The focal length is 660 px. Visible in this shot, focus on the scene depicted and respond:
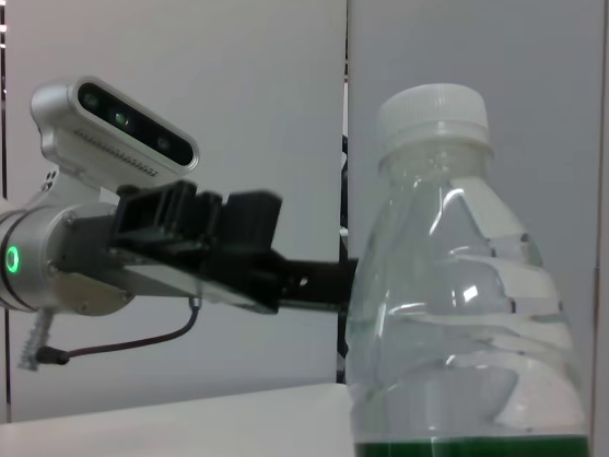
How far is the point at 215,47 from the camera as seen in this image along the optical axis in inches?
30.96

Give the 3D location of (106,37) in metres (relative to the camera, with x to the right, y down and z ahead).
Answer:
(-0.218, -0.210, 0.731)

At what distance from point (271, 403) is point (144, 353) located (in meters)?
0.162

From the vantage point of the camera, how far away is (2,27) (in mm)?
684

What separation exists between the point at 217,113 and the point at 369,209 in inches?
8.77

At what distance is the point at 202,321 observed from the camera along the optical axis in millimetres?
816

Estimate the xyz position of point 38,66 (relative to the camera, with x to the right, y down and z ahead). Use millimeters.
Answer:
(-282, -172, 705)

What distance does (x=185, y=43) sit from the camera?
770mm

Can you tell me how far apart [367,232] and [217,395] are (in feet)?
0.916

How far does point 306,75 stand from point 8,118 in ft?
1.159

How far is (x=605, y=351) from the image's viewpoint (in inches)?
20.26

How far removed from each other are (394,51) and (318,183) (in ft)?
0.631

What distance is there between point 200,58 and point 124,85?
96mm

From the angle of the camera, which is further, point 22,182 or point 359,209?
point 359,209

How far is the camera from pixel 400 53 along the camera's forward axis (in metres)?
0.761

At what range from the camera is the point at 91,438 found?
0.670 meters

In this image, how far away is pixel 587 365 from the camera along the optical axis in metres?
0.530

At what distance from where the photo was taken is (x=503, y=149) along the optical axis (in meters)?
0.612

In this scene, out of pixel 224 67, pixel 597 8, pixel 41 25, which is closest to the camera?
pixel 597 8

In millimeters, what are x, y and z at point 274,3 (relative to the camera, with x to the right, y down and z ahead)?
(-36, -277, 815)

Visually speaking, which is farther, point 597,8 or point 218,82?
point 218,82

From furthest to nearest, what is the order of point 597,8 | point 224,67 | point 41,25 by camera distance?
1. point 224,67
2. point 41,25
3. point 597,8

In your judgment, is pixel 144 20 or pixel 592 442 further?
pixel 144 20
